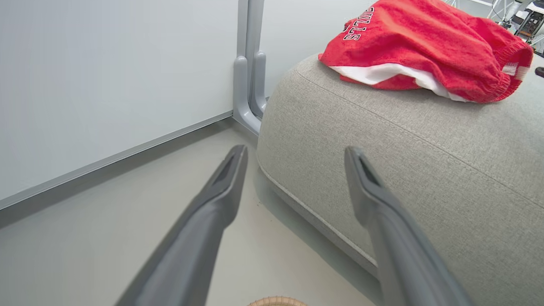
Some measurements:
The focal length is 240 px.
Work out how far the point at (42, 179) is from the camera's viewpoint. I need it in millimetres. Return JSON.
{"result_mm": 496}
What depth does the camera see the point at (161, 205) at? I need it in millimetres. Return JSON.
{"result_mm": 575}
What's the as-the-crow-flies distance from the point at (161, 205) to the point at (433, 167)? I need it in millimetres. Return JSON.
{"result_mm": 555}
Work out how far the point at (364, 41) is from the point at (38, 88). I need it in millimetres. Return JSON.
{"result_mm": 538}
Compare the depth of the point at (364, 41) and the point at (433, 167); which is closer to the camera? Return JSON.
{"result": "point at (433, 167)"}
Which is at less depth: the point at (487, 167) or the point at (38, 88)? Return JSON.
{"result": "point at (487, 167)"}
